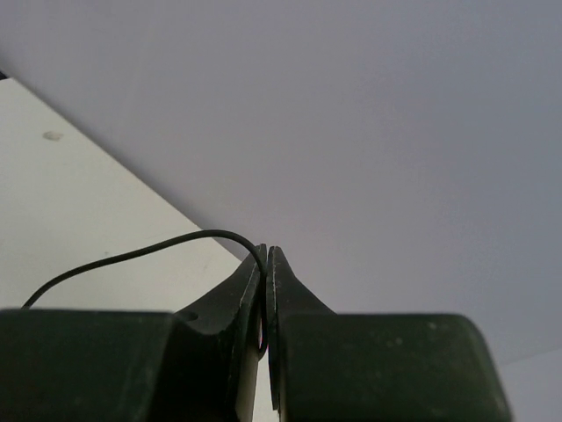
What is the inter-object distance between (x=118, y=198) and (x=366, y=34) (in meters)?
0.507

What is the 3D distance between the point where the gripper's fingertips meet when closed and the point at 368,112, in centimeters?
37.9

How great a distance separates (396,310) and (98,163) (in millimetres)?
637

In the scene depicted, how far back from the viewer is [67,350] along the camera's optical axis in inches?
1.26

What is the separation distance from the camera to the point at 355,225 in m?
0.574

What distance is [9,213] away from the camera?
0.529 m

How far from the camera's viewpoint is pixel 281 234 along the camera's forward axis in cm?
64.3

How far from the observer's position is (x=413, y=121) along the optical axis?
45.5cm

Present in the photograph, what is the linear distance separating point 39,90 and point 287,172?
0.536m

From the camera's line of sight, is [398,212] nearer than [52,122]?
Yes

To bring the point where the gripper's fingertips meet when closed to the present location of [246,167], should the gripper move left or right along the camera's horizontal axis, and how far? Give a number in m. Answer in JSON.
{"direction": "left", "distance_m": 0.054}

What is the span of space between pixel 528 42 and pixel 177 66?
46.7cm

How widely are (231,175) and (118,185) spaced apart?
232 millimetres

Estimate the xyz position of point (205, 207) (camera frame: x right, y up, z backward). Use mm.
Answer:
(-149, 16, -682)

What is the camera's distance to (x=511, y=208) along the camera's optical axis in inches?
18.30

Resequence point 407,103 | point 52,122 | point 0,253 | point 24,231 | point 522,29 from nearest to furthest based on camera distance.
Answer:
point 522,29 < point 407,103 < point 0,253 < point 24,231 < point 52,122

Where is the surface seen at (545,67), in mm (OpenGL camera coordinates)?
(292, 164, -376)

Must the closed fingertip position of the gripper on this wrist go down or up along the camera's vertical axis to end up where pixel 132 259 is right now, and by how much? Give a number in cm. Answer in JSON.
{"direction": "down", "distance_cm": 5.8}

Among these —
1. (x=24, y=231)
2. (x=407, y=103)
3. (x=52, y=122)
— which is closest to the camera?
(x=407, y=103)

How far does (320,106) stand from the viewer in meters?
0.490

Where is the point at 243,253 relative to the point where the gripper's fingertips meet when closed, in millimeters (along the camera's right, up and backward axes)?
(-71, -60, -561)

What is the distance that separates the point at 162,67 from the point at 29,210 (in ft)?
1.031

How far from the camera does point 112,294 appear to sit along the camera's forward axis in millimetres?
538

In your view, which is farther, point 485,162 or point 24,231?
point 24,231

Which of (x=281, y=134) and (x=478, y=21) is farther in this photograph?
(x=281, y=134)

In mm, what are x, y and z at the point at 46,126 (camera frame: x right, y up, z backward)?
(-454, 174, -656)

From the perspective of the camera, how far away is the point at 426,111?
1.452ft
